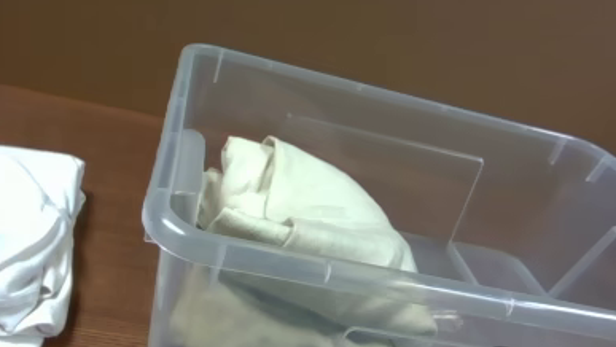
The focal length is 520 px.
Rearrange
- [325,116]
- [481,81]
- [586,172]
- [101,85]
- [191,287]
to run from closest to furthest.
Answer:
[191,287], [325,116], [586,172], [101,85], [481,81]

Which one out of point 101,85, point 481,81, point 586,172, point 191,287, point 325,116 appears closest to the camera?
point 191,287

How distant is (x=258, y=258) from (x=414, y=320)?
0.080 m

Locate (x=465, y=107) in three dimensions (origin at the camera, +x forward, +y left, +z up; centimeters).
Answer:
(66.8, -18.9, 8.0)

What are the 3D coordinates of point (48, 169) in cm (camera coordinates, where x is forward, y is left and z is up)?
(36.8, 19.6, 0.3)

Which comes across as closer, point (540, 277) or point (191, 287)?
point (191, 287)

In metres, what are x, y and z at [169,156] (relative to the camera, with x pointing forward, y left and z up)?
(0.239, 0.066, 0.008)

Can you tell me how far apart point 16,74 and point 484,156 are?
1.637ft

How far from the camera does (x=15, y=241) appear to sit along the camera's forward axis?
0.278 meters

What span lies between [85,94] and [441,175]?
398 mm

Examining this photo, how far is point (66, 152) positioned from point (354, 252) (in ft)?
1.022

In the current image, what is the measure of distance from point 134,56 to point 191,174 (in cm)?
35.5

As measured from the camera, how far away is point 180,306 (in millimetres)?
220

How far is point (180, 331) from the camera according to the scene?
22.7 centimetres

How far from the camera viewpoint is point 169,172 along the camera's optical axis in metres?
0.225

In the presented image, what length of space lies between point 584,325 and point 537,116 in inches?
19.83

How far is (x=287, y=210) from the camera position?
1.154 ft

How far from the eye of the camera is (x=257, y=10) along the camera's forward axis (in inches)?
22.13

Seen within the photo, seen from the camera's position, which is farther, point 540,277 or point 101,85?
point 101,85

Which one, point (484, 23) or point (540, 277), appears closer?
point (540, 277)

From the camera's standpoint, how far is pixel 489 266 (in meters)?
0.527

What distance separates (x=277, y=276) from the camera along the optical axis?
19.7cm

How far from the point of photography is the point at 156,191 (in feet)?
0.690
